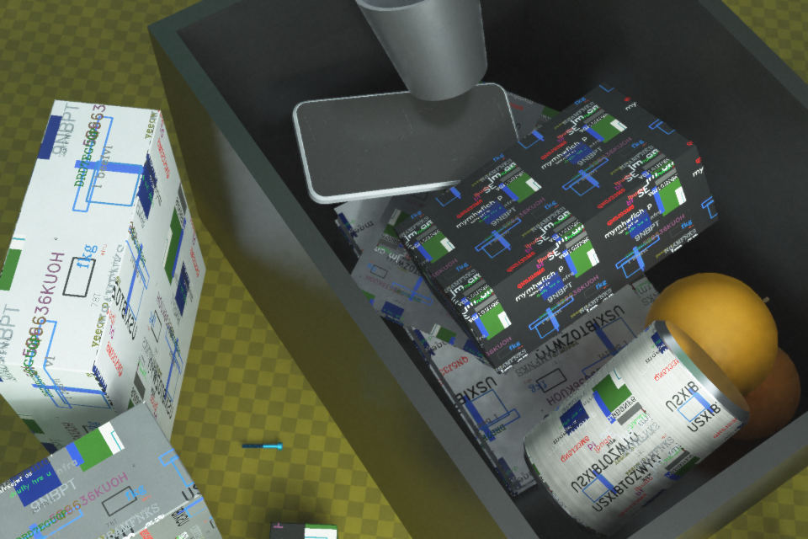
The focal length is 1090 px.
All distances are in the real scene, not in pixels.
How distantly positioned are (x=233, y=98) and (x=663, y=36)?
0.28m

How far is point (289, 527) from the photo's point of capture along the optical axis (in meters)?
0.68

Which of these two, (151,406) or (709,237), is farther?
(709,237)

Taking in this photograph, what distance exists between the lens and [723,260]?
0.77 metres

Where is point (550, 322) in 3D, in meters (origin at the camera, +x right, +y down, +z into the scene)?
(0.086, 0.032, 0.642)

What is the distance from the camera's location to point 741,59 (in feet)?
2.13

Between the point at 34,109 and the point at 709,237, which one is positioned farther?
the point at 34,109

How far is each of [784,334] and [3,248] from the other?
56.9cm

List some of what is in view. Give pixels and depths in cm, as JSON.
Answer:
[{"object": "box", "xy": [559, 223], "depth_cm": 61.9}, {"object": "phone", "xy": [399, 141], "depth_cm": 69.1}]

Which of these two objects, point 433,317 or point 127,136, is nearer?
point 127,136

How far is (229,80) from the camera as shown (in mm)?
699

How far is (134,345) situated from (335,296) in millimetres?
141

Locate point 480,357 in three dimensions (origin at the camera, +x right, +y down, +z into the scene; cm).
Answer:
(5.2, 6.0, 74.0)

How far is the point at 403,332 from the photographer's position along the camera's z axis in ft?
2.58

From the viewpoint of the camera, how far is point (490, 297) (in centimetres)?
61.0

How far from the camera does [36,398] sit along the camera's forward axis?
0.60 m

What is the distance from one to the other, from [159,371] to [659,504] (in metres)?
0.34

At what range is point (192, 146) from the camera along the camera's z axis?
27.66 inches
